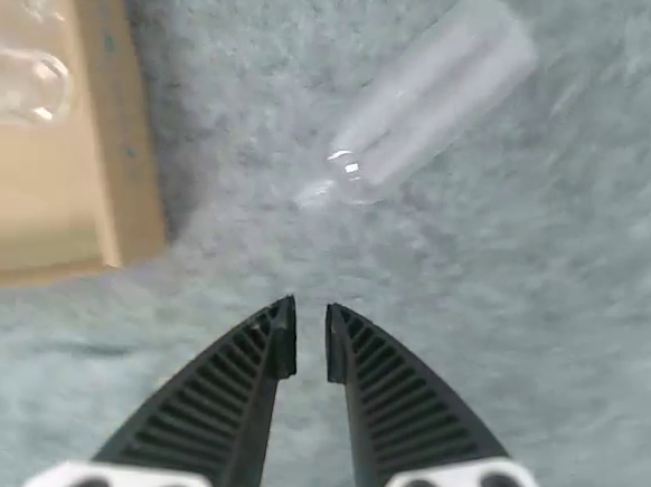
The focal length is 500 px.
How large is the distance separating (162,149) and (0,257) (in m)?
0.101

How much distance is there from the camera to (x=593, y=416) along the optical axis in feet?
0.814

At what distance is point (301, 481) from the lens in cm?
26.3

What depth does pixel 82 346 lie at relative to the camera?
26.7cm

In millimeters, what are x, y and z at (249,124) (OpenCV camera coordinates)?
(-37, -59, 250)

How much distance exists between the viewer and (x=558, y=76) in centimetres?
23.5

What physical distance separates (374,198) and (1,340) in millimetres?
206

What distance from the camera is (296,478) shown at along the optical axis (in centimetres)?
26.3

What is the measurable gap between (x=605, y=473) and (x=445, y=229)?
0.147 meters

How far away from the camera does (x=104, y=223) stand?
0.195m

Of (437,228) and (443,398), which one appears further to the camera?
(437,228)

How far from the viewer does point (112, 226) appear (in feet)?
0.640

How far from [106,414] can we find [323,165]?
17.0 centimetres

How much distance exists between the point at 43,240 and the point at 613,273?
11.20 inches

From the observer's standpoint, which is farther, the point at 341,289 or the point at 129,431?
the point at 341,289

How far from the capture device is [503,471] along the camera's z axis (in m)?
0.077

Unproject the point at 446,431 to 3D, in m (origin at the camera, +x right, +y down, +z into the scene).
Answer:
(0.021, 0.033, 0.089)

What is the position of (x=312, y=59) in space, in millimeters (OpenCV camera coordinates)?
(-6, -89, 244)

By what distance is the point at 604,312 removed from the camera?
0.243 metres

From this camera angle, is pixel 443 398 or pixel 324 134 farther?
pixel 324 134

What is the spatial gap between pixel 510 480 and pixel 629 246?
20.5 centimetres
